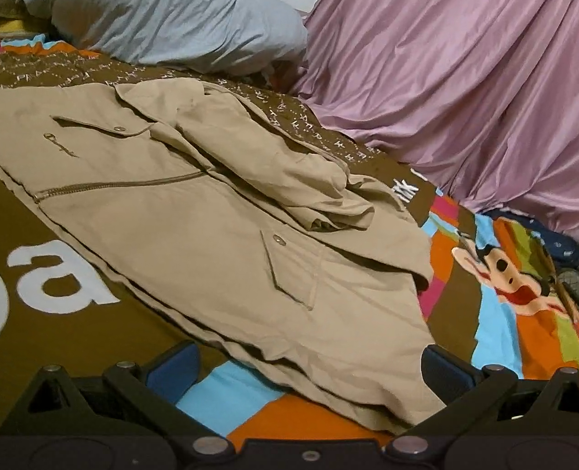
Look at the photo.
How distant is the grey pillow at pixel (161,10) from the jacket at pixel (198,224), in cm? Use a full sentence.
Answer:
The Euclidean distance from the jacket at pixel (198,224) to the grey pillow at pixel (161,10) measures 77.9cm.
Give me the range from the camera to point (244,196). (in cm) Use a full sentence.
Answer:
From where the picture was taken, point (244,196) is about 36.6cm away.
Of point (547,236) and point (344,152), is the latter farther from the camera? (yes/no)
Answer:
No
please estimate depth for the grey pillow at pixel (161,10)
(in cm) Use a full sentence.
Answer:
The scene depth at the grey pillow at pixel (161,10) is 70.5cm.
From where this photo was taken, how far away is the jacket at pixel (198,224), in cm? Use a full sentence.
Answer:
The range from the camera to the jacket at pixel (198,224) is 26.8cm.
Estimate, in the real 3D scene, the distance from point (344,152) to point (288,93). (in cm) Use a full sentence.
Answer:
From point (344,152) to point (288,93) it is 79.8cm.
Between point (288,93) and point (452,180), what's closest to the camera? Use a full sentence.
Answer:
Looking at point (288,93) and point (452,180), the camera sits closer to point (452,180).
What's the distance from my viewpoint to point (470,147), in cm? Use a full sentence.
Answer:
The camera is separated from point (470,147) by 115.0cm.
